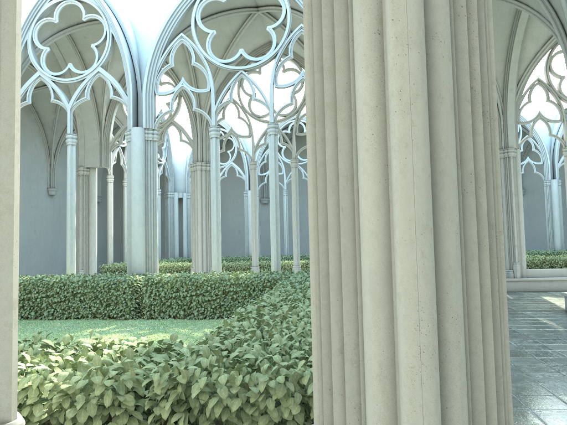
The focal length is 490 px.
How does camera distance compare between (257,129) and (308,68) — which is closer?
(308,68)

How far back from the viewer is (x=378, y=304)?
1.61m

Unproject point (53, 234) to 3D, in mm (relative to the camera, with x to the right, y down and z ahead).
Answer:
(-9889, 964, 21106)

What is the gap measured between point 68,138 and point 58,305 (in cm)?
375

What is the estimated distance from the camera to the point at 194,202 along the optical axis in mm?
15334

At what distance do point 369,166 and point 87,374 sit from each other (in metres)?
1.79

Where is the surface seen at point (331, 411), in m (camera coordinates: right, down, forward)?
(0.18, 0.72, 1.78)

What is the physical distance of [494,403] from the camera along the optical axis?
1.67 metres

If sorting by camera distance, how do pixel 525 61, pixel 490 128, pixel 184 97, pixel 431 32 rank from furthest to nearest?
pixel 184 97 → pixel 525 61 → pixel 490 128 → pixel 431 32

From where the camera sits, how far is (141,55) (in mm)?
11317

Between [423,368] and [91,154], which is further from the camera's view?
[91,154]

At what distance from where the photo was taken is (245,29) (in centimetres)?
1367

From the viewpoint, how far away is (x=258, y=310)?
163 inches

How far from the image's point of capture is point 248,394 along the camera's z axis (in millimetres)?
2204

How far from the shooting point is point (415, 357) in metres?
1.50

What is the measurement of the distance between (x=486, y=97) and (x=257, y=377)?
5.04 feet

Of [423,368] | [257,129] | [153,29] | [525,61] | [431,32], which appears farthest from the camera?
[257,129]

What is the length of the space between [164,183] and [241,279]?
2055 centimetres

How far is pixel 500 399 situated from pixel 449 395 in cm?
28

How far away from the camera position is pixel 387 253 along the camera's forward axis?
1613 millimetres

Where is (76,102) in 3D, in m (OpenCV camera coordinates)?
(-4.67, -2.49, 11.06)

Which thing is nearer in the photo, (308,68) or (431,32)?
(431,32)

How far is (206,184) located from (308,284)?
30.0ft
